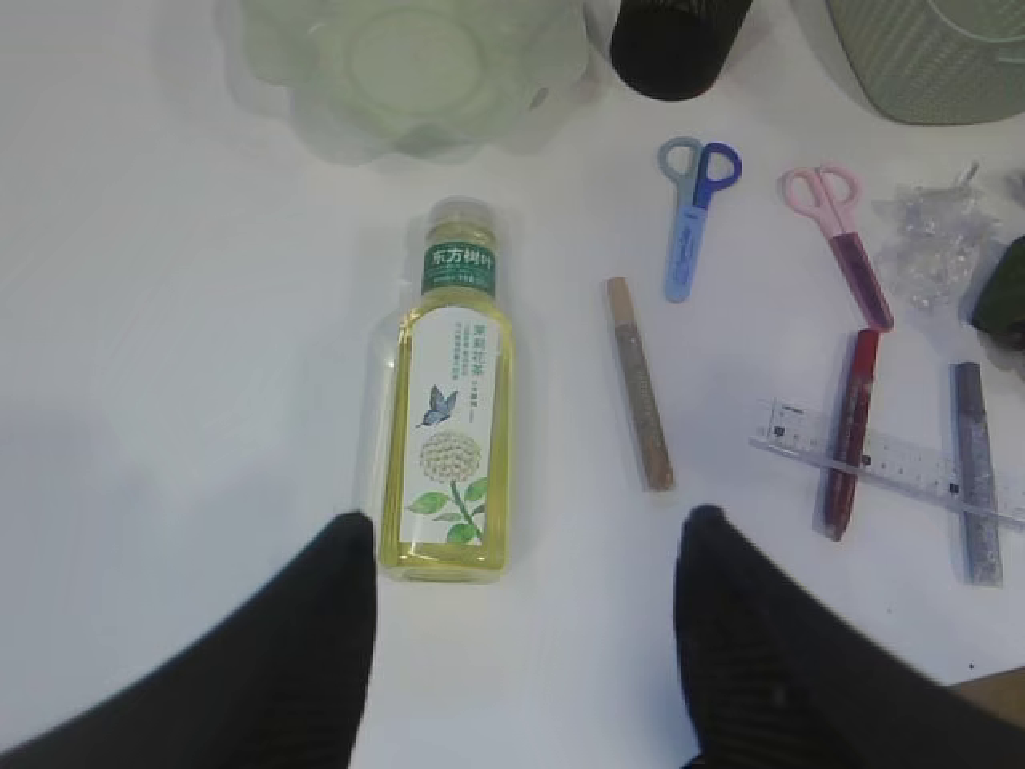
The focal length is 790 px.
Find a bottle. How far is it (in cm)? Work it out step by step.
Location: (450, 452)
Edge pixels: (396, 387), (511, 393)
Span in the image = √((511 − 396)² + (393 − 387)²) = 115 px
Actual span ≈ 5.7 cm
Distance = focal length × actual span / span in the image = 790 × 5.7 / 115 = 39.2 cm
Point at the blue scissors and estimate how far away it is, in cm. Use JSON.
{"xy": [695, 188], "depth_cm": 50.6}
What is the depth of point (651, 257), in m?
0.489
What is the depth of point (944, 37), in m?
0.473
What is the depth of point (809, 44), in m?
0.573
